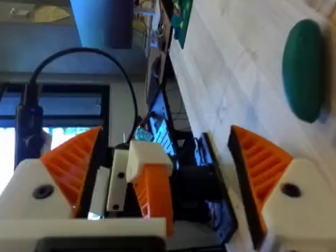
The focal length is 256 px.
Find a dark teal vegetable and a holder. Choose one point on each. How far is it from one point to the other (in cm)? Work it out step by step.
Dark teal vegetable: pixel (305, 70), depth ~ 22.6 cm
Holder: pixel (145, 160), depth ~ 22.2 cm
Offset in the image plane ~ 16.3 cm
Depth offset = 22.6 - 22.2 = 0.4 cm
Straight-line distance = sqrt(offset in the image plane**2 + depth offset**2) = sqrt(16.3**2 + 0.4**2) = 16.3 cm
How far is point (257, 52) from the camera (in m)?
0.34
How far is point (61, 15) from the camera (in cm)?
331.9
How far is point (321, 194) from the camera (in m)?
0.10
